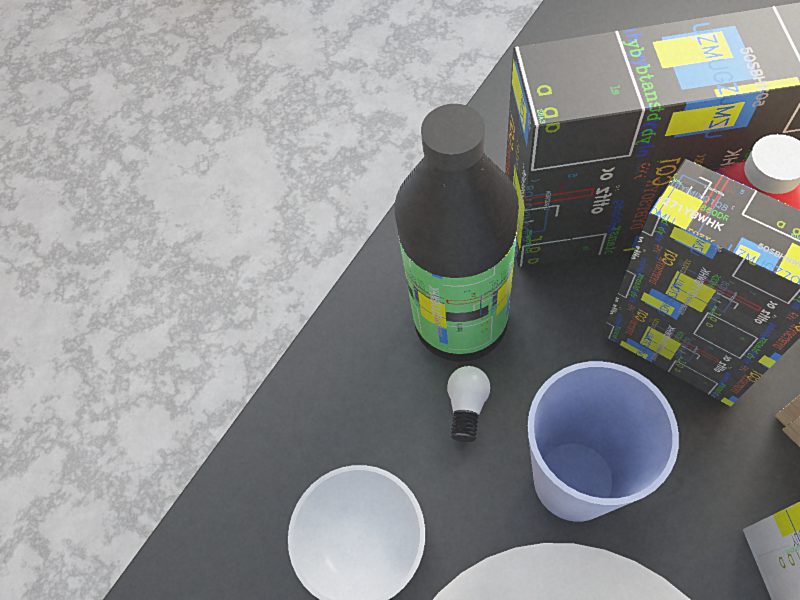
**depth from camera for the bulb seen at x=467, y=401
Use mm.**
472 mm or so.

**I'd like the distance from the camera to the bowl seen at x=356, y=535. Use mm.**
Depth: 461 mm.

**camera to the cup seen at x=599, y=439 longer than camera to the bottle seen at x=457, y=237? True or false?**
True

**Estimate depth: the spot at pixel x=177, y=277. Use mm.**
Roughly 1558 mm from the viewpoint.

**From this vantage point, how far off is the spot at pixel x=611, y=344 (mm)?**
About 506 mm from the camera.

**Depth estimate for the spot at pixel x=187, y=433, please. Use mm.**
I'd say 1398 mm.

